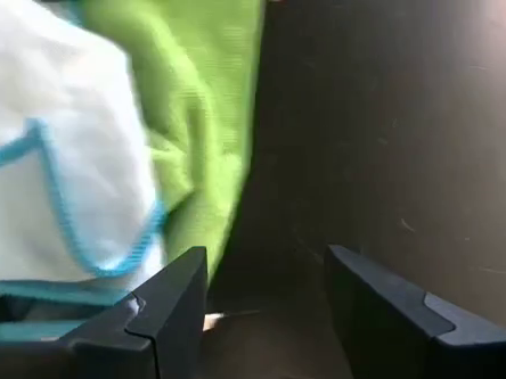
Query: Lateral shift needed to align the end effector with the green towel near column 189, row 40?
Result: 3.6cm left
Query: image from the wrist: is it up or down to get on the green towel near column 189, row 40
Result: Up
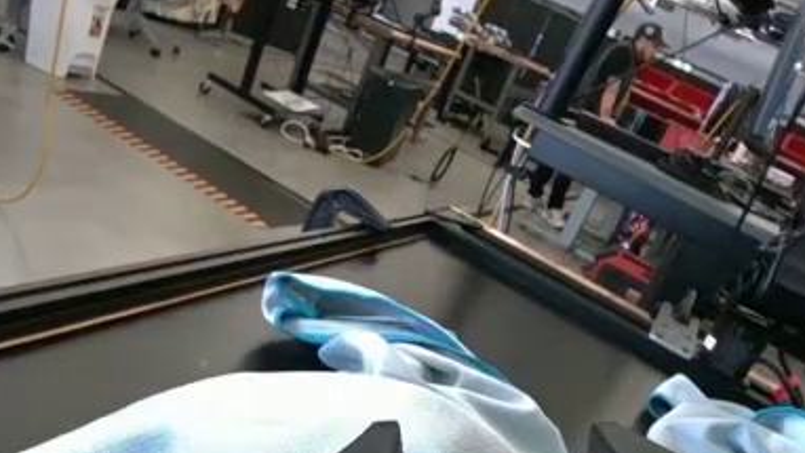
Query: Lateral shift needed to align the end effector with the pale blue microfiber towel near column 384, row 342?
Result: 4.2cm left
